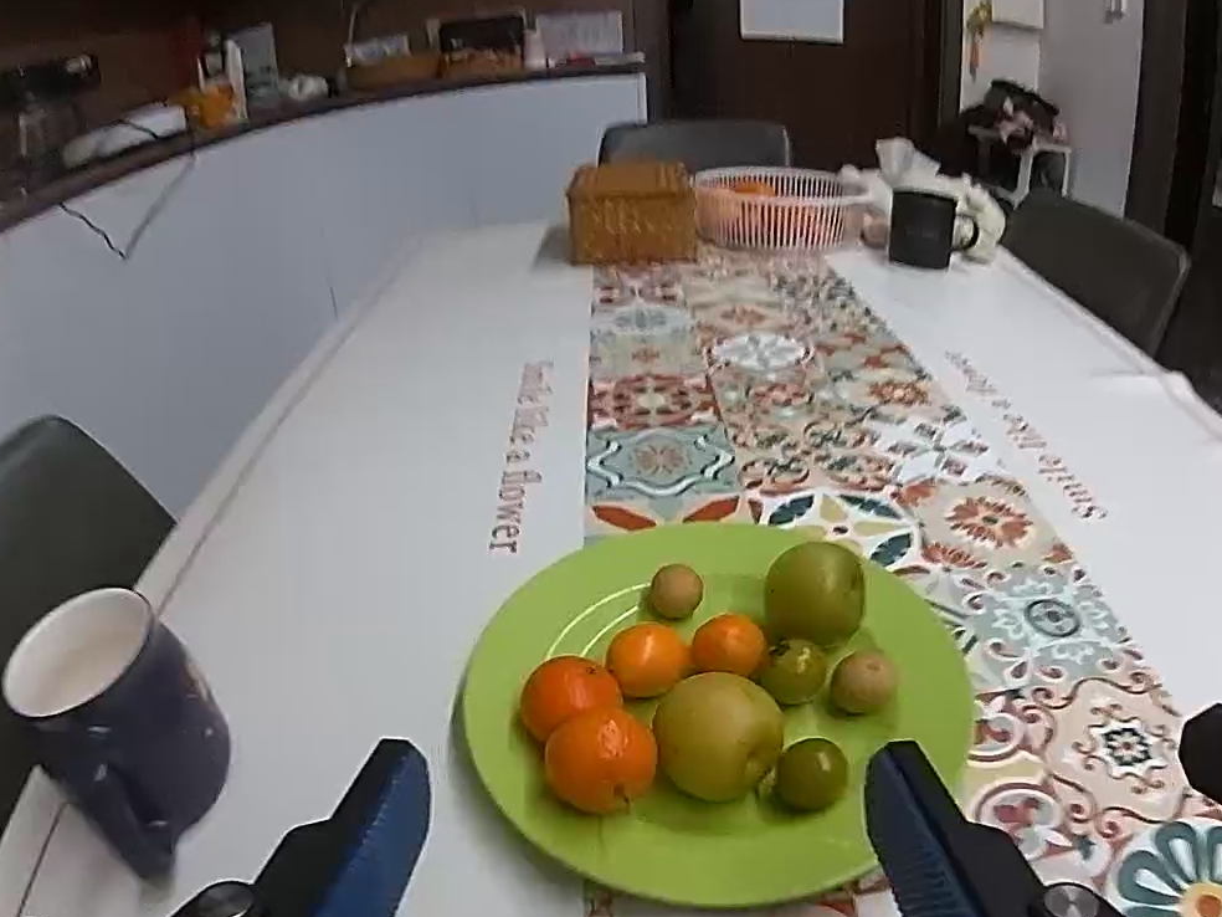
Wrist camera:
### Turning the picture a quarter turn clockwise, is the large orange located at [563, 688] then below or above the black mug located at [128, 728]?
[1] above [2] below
2

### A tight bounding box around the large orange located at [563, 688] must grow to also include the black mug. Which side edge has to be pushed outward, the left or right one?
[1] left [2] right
1

